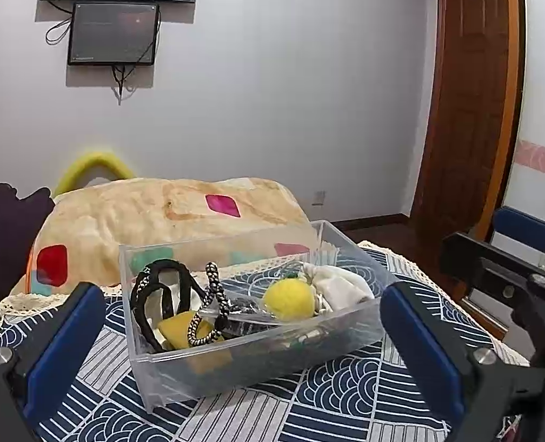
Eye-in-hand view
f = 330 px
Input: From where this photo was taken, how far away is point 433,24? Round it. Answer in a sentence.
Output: The range from the camera to point 433,24 is 1.91 m.
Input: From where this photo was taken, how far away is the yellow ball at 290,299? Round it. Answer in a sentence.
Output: The range from the camera to the yellow ball at 290,299 is 0.28 m.
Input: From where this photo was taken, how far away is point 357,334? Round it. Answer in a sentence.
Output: The range from the camera to point 357,334 is 0.30 m.
